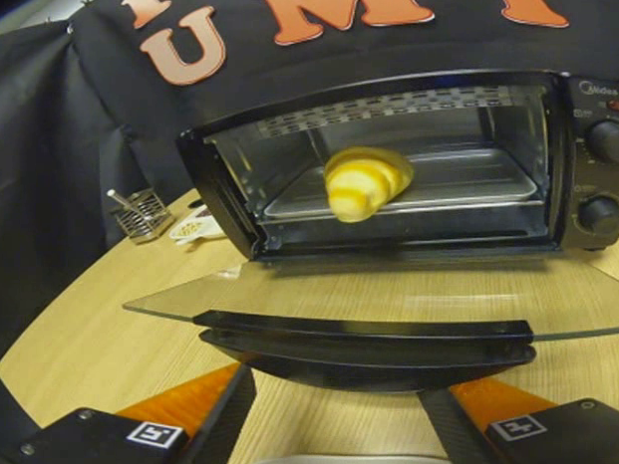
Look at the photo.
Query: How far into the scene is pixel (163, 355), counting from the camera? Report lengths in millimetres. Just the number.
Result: 279
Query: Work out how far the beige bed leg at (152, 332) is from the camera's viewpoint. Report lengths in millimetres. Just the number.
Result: beige bed leg not visible
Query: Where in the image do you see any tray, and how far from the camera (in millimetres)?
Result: (443, 183), 268 millimeters
